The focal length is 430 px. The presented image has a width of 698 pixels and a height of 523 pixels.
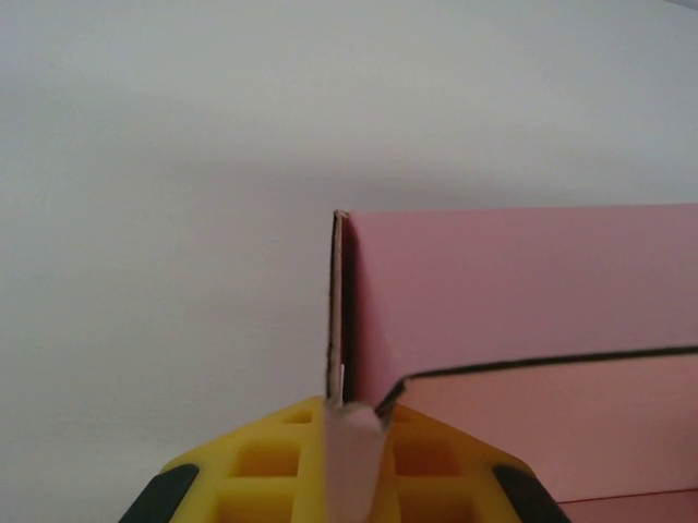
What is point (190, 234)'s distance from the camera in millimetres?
216

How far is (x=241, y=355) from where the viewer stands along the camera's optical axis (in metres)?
0.198

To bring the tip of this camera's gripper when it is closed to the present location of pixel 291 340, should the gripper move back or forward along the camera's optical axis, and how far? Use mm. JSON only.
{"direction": "forward", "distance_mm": 113}

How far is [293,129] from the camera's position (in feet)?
0.850

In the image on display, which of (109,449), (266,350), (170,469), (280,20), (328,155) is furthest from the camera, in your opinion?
(280,20)

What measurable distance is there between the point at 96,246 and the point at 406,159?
181 millimetres

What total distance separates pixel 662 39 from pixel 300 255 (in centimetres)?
43.9

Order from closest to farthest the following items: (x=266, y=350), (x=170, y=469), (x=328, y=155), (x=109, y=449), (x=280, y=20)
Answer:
1. (x=170, y=469)
2. (x=109, y=449)
3. (x=266, y=350)
4. (x=328, y=155)
5. (x=280, y=20)

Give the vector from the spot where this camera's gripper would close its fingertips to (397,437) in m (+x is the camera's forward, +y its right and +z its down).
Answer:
(-0.020, 0.007, -0.005)

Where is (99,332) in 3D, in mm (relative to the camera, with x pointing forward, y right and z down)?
(187, -108, 31)

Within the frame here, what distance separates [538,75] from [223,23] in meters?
0.244

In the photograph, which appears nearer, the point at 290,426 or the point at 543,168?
the point at 290,426

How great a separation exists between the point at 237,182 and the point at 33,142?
10.3 cm

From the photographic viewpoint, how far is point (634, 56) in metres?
0.390

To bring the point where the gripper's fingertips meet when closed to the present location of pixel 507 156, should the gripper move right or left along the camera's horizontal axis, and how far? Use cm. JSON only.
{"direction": "right", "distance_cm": 11.0}

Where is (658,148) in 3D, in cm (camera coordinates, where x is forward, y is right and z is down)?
(34.1, 25.2, -9.1)

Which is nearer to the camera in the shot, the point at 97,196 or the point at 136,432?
the point at 136,432

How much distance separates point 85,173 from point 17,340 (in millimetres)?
86

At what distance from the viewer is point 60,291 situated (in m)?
0.190

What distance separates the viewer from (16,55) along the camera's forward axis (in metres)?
0.233

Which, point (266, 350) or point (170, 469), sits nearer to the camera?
point (170, 469)

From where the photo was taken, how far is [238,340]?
0.200 m

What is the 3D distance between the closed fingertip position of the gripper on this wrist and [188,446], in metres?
0.117

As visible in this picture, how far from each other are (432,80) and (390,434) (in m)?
0.289

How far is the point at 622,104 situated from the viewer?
0.355 metres

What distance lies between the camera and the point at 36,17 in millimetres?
246

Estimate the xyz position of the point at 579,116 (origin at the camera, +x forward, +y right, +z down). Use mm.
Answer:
(333, 184, -114)
